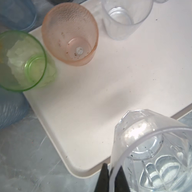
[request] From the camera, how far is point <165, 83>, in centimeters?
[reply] 25.2 centimeters.
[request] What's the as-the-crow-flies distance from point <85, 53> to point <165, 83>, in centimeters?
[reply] They're about 17.0 centimeters apart.
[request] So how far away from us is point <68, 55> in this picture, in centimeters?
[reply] I'd say 25.2 centimeters.
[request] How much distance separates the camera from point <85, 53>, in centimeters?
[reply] Estimated at 25.2 centimeters.
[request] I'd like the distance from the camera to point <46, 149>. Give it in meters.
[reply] Around 0.266 meters.
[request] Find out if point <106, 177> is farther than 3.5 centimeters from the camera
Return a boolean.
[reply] True
